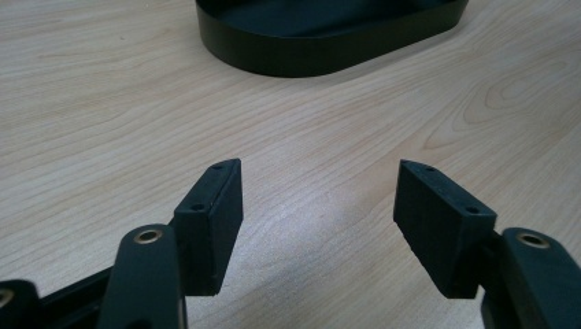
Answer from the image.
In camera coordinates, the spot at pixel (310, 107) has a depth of 201 mm.
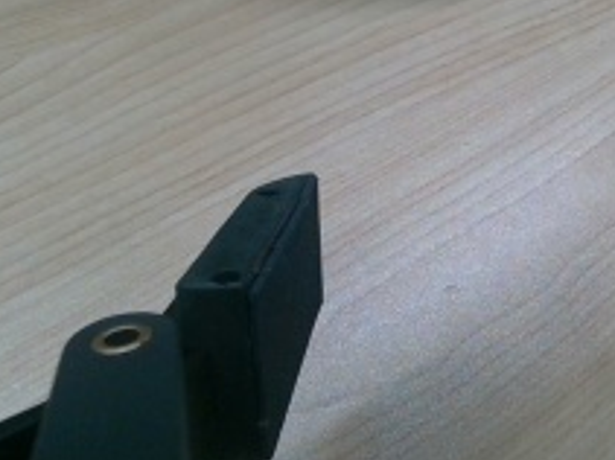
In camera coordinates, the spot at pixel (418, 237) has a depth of 146 mm.
